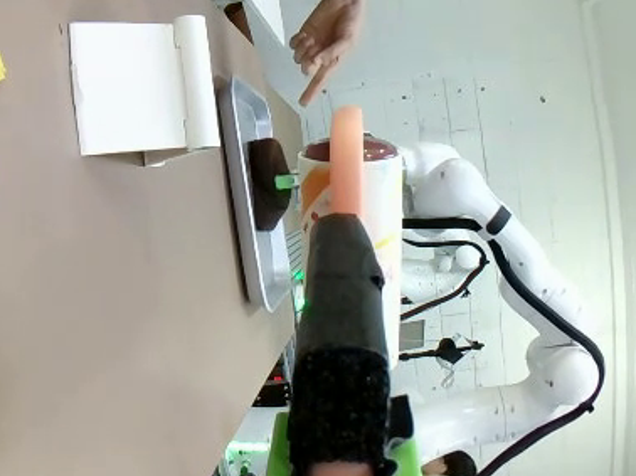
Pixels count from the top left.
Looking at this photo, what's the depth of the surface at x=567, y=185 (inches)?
149.7 in

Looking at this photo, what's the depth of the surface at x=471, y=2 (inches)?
149.5 in

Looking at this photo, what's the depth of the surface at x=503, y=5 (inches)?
148.1 in

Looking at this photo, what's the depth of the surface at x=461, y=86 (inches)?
152.7 in

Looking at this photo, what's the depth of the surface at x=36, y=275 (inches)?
13.5 in

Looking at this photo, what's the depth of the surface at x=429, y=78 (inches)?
154.0 in

